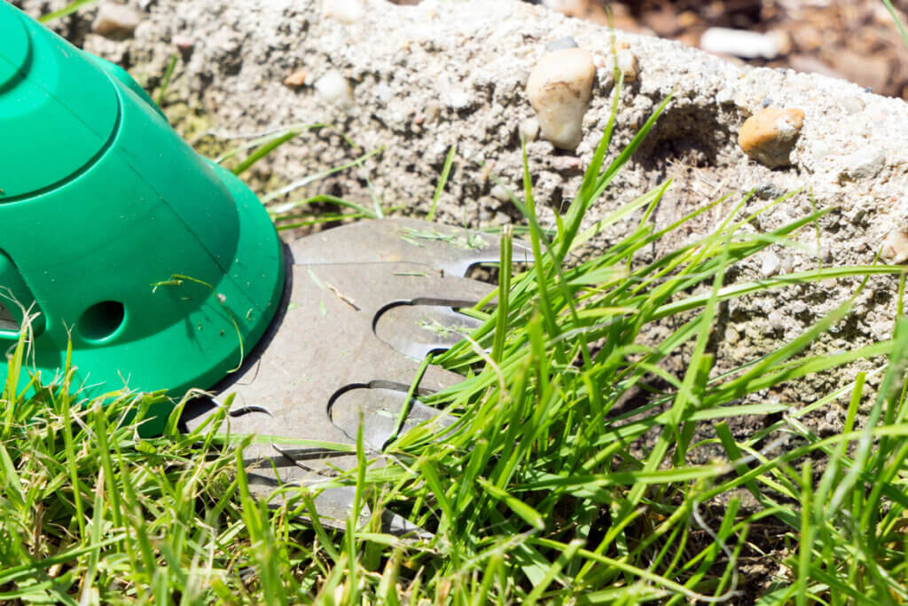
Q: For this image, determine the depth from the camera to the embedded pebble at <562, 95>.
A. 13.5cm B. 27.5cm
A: B.
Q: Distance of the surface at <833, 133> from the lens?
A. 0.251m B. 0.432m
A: A.
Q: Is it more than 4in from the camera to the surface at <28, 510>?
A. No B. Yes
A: B.
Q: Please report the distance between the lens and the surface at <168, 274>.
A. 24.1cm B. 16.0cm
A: A.
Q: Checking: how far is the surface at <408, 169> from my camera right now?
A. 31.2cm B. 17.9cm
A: A.
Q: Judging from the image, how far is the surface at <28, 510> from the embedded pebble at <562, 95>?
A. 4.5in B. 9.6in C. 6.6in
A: C.
